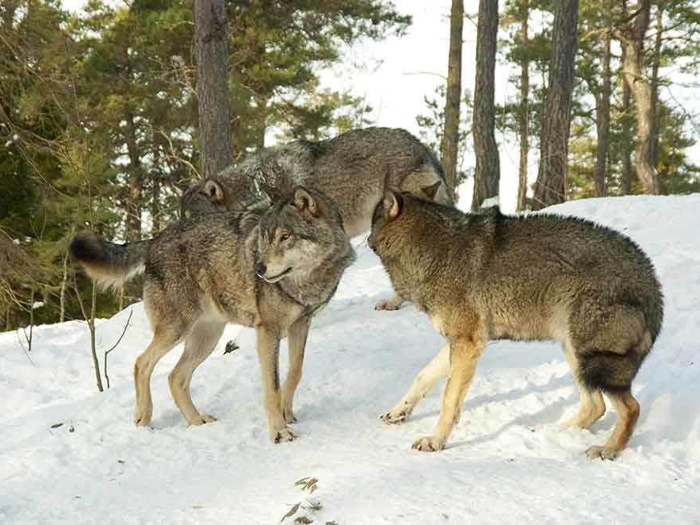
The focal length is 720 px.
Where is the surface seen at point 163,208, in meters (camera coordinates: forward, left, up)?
(23.90, 6.20, 1.81)

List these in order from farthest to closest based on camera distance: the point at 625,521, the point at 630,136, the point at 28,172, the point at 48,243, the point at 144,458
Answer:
the point at 630,136 → the point at 28,172 → the point at 48,243 → the point at 144,458 → the point at 625,521

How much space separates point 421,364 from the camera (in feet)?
22.5

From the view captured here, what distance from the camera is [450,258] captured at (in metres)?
5.17

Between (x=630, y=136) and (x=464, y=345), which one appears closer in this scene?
(x=464, y=345)

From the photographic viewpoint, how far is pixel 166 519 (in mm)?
4240

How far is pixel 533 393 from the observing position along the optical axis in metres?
5.81

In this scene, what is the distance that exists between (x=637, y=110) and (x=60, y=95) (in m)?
19.6

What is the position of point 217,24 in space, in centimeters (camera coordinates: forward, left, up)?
(1172, 216, 387)

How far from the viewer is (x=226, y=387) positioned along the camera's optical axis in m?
6.75

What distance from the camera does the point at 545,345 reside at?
22.8ft

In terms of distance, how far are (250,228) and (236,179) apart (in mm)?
3128

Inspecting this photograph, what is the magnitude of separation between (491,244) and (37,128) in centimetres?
1666

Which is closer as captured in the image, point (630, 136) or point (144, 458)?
point (144, 458)

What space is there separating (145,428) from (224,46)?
25.5 feet

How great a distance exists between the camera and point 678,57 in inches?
1168

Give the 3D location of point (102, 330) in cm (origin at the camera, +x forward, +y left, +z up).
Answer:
(1229, 424, -116)

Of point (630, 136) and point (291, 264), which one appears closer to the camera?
point (291, 264)

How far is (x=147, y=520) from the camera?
4.24m

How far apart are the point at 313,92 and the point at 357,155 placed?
50.4ft

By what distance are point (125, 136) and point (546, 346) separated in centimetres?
2208

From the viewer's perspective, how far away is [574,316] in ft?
15.1

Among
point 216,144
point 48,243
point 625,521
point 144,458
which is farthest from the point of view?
point 48,243
